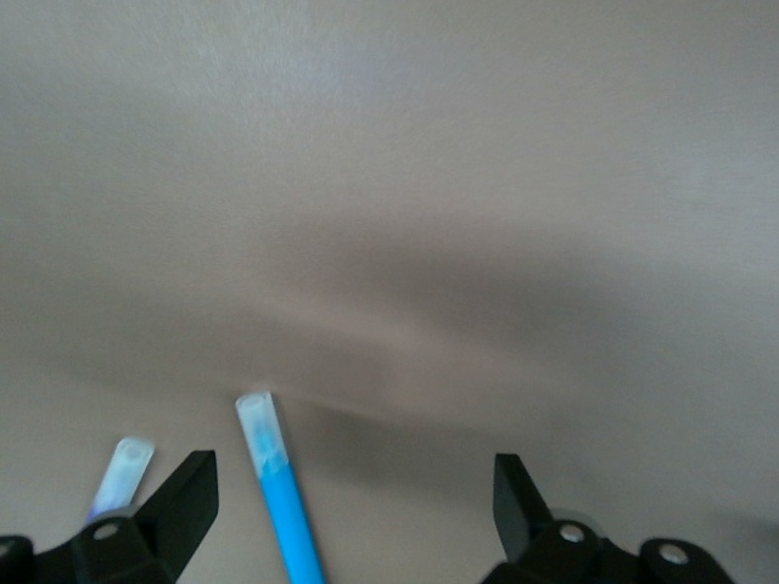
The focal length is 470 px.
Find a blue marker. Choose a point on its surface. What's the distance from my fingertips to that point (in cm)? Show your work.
Where the fingertips would meet: pixel (361, 465), depth ≈ 16.4 cm
Blue marker: pixel (256, 408), depth ≈ 20.7 cm
Ahead = object depth − fingertip depth = 20.7 − 16.4 = 4.3 cm
Right of the fingertips ≈ -4.9 cm
Down from the fingertips ≈ -0.9 cm
Straight-line distance = √(ahead² + right² + down²) = √(4.3² + (-4.9)² + (-0.9)²) = 6.6 cm
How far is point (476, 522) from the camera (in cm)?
22.5
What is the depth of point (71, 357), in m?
0.21
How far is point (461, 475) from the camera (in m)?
0.22
